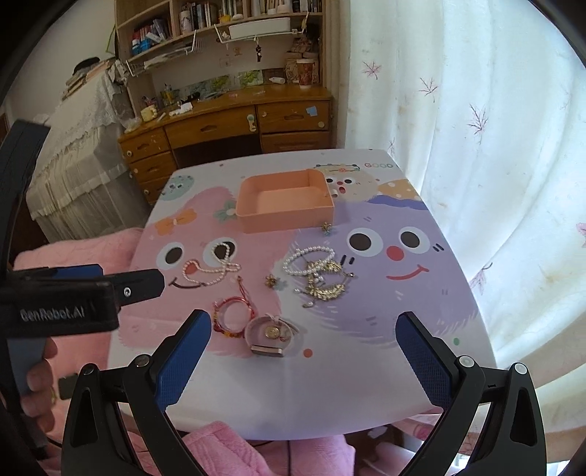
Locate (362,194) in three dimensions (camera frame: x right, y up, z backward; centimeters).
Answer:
(12.3, 11.9, -44.5)

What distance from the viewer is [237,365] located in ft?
0.915

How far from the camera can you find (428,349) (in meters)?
0.072

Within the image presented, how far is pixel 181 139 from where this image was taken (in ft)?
3.271

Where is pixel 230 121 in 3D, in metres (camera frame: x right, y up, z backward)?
(-0.367, 0.657, -0.953)

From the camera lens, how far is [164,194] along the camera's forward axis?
46.1 centimetres

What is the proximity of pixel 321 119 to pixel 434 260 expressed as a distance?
919mm

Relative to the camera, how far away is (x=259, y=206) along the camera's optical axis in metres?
0.430

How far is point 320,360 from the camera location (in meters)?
0.285

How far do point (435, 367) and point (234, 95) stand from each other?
1339mm

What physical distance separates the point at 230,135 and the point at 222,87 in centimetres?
48.5

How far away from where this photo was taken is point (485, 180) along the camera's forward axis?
33.5 centimetres

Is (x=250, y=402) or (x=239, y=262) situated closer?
(x=250, y=402)

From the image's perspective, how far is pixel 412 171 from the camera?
1.632 feet

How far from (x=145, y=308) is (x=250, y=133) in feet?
3.321

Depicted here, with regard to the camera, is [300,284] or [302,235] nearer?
[300,284]

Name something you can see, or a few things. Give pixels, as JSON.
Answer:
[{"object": "orange box", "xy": [285, 204]}]

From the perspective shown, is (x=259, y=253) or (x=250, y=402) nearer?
(x=250, y=402)
